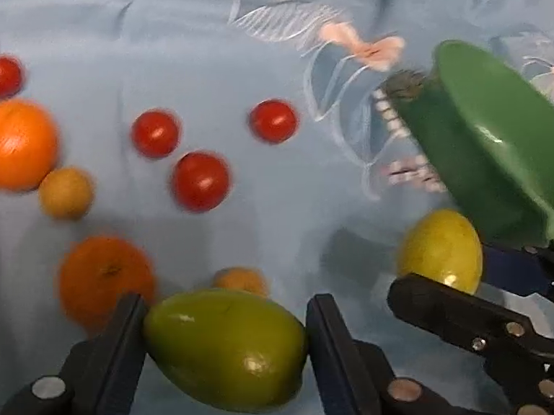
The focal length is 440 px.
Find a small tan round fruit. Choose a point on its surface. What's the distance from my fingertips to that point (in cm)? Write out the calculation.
Where the fingertips would meet: at (232, 308), depth ≈ 13.1 cm
Small tan round fruit: at (66, 193), depth ≈ 19.4 cm
Forward = object depth − fingertip depth = 19.4 − 13.1 = 6.3 cm
Right of the fingertips ≈ -7.6 cm
Down from the fingertips ≈ -3.5 cm
Distance = √(forward² + right² + down²) = √(6.3² + (-7.6)² + (-3.5)²) = 10.5 cm
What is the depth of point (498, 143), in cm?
38.5
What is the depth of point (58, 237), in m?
0.201
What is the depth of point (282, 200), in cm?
26.3
